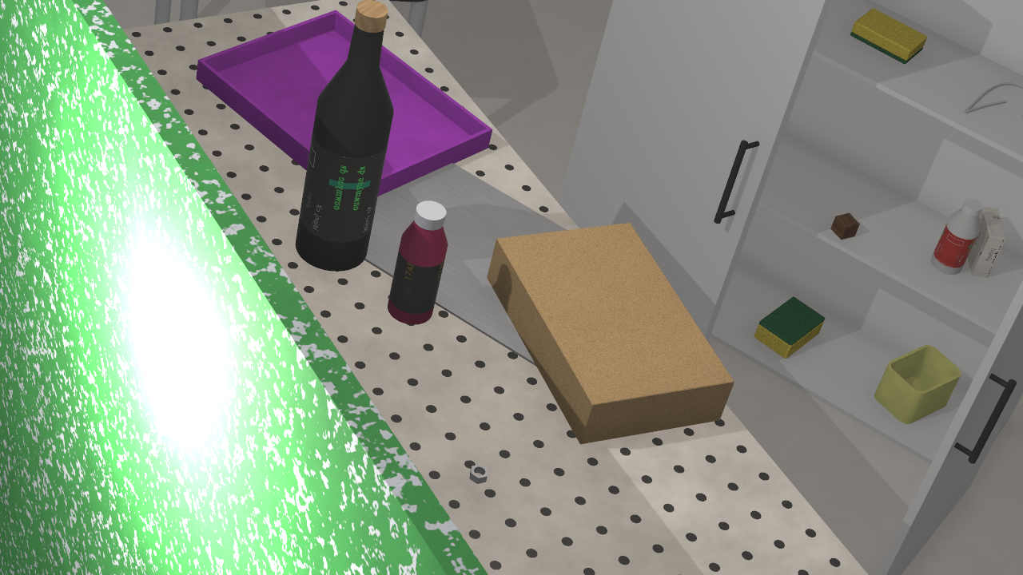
depth reading for the box seen at (x=608, y=332): 1.9m
the tray seen at (x=300, y=69) z distance from camera: 2.2m
viewer distance to the bottle seen at (x=419, y=265): 1.8m
